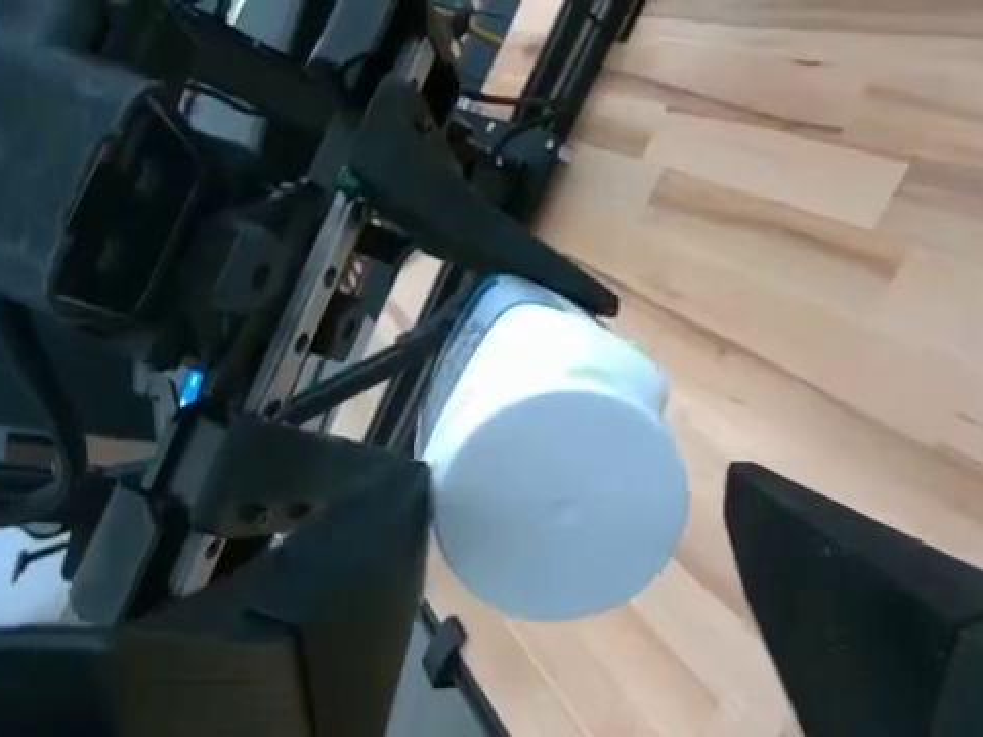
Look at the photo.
| range to the white bottle at (543,441) from gripper tips (millimeters) | 13 |
